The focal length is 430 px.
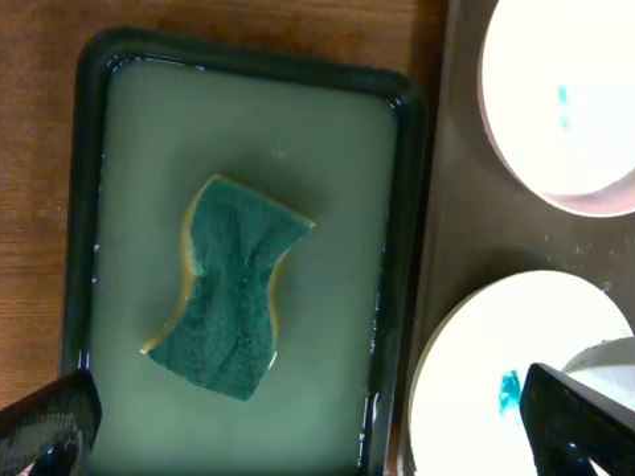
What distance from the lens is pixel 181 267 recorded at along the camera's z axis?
263 millimetres

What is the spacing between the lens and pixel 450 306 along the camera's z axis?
0.992 feet

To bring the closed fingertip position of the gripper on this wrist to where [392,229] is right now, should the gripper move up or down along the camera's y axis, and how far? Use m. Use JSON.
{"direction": "up", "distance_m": 0.040}

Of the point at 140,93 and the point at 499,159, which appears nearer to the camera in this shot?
the point at 140,93

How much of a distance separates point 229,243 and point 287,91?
102 millimetres

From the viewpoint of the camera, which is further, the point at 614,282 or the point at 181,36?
the point at 614,282

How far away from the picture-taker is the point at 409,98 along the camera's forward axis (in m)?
0.282

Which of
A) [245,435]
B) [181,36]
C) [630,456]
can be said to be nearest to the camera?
[630,456]

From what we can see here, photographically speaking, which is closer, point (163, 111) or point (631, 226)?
point (163, 111)

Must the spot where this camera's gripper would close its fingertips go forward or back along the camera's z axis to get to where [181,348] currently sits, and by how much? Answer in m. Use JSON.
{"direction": "forward", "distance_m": 0.149}

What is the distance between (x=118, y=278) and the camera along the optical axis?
0.257 m

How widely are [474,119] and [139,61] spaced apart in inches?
8.63

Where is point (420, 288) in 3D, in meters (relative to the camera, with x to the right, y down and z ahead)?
(0.071, 0.035, 0.297)

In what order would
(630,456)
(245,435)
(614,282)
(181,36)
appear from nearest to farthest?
(630,456)
(181,36)
(245,435)
(614,282)

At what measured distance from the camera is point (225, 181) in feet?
0.815

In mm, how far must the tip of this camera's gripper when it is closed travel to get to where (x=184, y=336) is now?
168

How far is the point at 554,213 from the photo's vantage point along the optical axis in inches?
12.37

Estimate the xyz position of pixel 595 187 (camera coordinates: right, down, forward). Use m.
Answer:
(0.207, -0.038, 0.318)

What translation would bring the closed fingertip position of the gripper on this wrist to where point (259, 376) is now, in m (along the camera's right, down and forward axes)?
(-0.032, 0.048, 0.159)

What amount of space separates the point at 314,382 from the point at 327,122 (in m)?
0.170

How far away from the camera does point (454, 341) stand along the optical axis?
0.975 feet

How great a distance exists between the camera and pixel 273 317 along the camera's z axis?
10.77 inches

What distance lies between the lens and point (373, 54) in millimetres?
282

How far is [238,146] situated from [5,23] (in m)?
0.147

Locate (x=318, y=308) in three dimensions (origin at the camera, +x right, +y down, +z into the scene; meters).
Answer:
(0.000, 0.046, 0.281)

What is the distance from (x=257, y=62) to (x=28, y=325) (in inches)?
8.21

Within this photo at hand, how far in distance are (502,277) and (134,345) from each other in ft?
0.827
